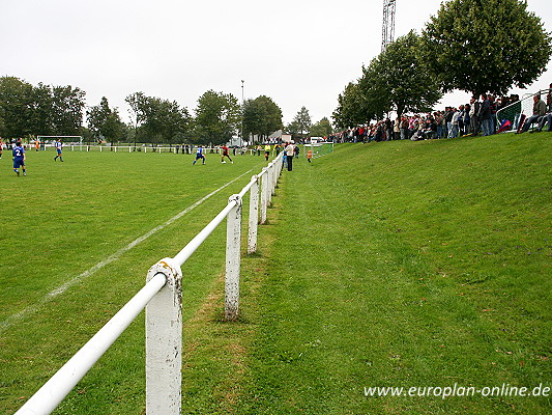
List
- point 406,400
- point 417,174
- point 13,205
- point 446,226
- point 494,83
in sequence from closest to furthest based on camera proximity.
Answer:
point 406,400 → point 446,226 → point 13,205 → point 417,174 → point 494,83

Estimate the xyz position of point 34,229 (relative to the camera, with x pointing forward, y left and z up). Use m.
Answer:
(8.25, 4.85, -0.45)

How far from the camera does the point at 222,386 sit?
3259mm

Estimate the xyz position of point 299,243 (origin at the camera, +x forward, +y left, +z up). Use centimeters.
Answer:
(797, -45, -68)

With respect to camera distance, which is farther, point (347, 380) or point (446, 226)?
point (446, 226)

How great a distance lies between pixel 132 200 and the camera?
40.1 ft

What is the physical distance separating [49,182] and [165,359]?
17275 mm

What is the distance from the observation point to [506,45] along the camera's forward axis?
826 inches

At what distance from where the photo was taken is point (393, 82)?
37.5 meters

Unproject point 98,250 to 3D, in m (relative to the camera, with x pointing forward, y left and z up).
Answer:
(6.84, 2.94, -0.71)

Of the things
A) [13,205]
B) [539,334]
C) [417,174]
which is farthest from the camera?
[417,174]

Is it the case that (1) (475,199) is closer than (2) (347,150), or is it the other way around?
(1) (475,199)

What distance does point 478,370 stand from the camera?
11.8ft

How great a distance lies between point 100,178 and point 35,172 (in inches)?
210

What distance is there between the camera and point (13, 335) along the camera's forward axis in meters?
3.86

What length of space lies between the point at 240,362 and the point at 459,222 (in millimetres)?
6208

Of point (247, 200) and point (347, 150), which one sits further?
point (347, 150)

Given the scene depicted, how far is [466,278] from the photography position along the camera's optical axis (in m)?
5.82

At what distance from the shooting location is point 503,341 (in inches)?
161

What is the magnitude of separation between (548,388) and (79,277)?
5249mm

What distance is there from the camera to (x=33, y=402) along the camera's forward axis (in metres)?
1.08

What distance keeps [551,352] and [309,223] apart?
6.32 meters

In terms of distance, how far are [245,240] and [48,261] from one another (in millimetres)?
3402
